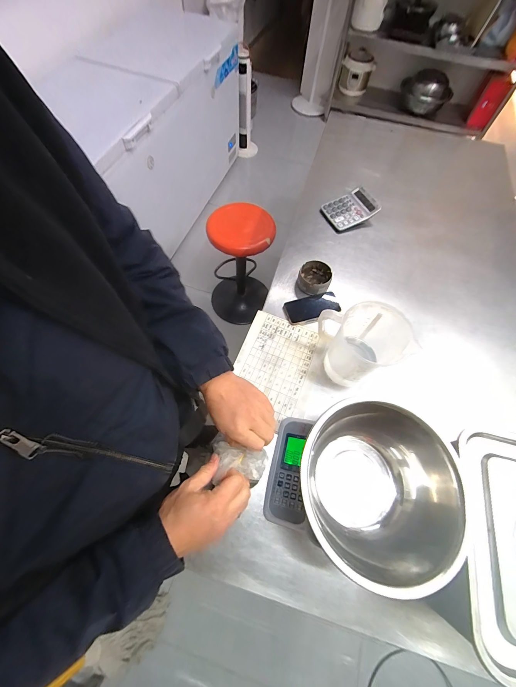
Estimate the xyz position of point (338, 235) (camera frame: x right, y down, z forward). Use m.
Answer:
(0.289, -0.389, 0.977)

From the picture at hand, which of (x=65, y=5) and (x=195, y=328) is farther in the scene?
(x=65, y=5)

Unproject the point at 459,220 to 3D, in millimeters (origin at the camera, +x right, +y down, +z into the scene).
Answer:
(780, -477, 1050)

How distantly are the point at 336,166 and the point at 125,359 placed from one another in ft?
3.83

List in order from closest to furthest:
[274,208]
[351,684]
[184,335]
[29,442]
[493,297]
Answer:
1. [29,442]
2. [184,335]
3. [493,297]
4. [351,684]
5. [274,208]

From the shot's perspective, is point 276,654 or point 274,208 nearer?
point 276,654

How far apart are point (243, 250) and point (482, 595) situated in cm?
123.0

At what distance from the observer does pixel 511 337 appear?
794mm

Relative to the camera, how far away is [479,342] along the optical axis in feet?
2.57

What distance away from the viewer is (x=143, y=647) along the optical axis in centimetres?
113.3

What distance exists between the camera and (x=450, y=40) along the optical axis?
1.67 metres

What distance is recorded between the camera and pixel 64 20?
133.4 cm

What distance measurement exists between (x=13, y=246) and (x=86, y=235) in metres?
0.07

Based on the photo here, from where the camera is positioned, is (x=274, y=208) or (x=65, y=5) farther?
(x=274, y=208)

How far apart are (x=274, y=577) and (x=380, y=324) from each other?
0.57 meters

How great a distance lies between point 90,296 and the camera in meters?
0.23

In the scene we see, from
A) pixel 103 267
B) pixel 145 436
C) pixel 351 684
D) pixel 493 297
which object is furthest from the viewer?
pixel 351 684

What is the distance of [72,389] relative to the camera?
0.720 ft

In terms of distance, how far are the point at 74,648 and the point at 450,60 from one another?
2985 millimetres

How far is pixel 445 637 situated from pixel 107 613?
24.27 inches

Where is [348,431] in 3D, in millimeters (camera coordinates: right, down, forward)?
(180, 177, 543)

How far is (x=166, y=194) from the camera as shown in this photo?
6.790ft

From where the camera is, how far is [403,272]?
35.74 inches
